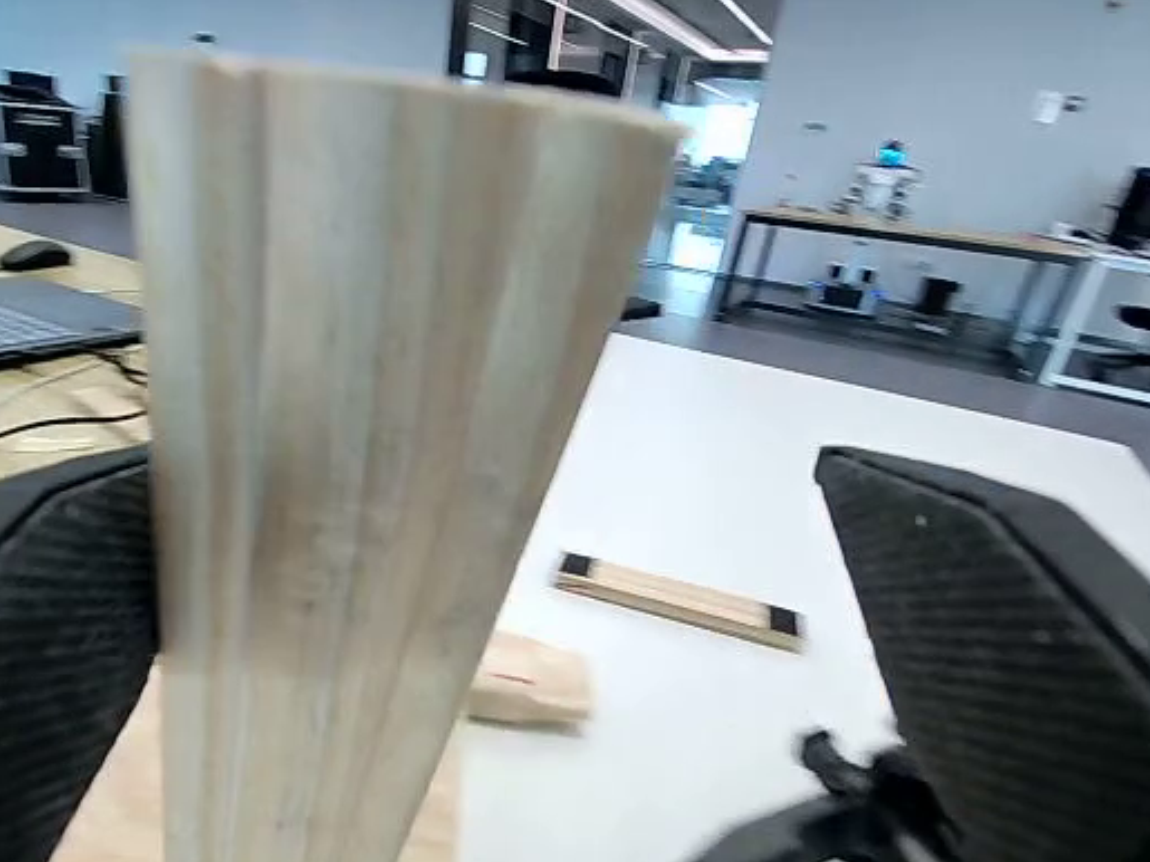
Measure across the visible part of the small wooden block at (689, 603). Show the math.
True size ≈ 13.9 cm
Opposite edges: (559, 569), (801, 633)
Size in pixels = sqrt((801 - 559)^2 + (633 - 569)^2) = 250 px
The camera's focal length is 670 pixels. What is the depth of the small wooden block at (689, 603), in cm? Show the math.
Depth = focal length * true size / size in pixels = 670 * 13.9 / 250 = 37.3 cm
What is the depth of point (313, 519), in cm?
6.6
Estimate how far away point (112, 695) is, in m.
0.07
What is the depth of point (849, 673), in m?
0.35
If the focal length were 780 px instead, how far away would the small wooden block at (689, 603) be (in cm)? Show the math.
Depth = focal length * true size / size in pixels = 780 * 13.9 / 250 = 43.4 cm
